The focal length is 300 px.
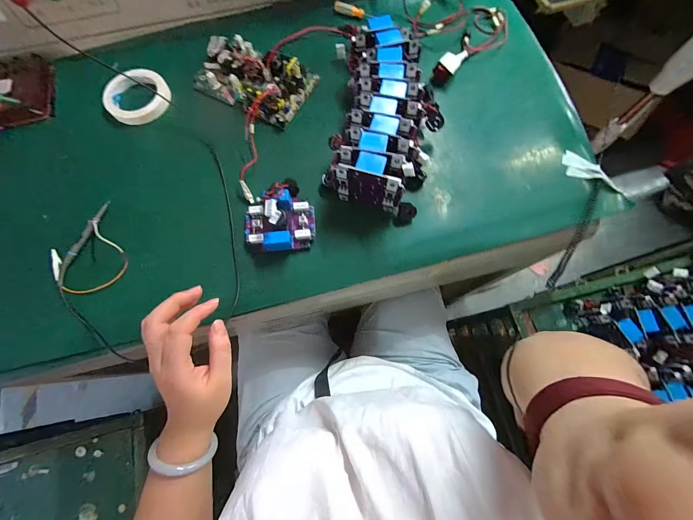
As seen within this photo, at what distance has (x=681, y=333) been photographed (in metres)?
0.532

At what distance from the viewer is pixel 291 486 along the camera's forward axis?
23.7cm

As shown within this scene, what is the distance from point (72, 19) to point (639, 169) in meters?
2.102

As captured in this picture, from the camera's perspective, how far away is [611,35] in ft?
3.821

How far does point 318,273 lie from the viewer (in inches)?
17.10

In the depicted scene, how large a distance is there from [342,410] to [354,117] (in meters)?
0.373

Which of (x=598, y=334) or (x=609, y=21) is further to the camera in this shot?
(x=609, y=21)

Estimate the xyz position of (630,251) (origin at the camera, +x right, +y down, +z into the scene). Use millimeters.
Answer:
(1089, -32, 1147)

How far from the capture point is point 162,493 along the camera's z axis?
0.291 meters

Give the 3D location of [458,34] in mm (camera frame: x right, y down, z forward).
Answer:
(204, -412, 547)

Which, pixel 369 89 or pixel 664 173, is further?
pixel 664 173

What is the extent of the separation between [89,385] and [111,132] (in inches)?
42.94

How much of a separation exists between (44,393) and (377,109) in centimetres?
155.3

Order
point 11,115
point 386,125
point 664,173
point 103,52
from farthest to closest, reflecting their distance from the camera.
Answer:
point 664,173, point 103,52, point 11,115, point 386,125

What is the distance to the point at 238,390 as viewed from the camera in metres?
0.563

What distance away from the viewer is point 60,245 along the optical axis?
0.444 m

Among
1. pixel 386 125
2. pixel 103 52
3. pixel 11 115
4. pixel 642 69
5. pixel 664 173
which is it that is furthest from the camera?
pixel 664 173

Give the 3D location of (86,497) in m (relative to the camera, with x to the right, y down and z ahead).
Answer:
(-0.479, 0.437, 0.550)

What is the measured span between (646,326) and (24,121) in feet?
3.769

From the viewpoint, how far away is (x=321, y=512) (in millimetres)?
219

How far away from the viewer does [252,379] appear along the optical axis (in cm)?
53.7

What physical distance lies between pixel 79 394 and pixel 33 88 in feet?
3.659
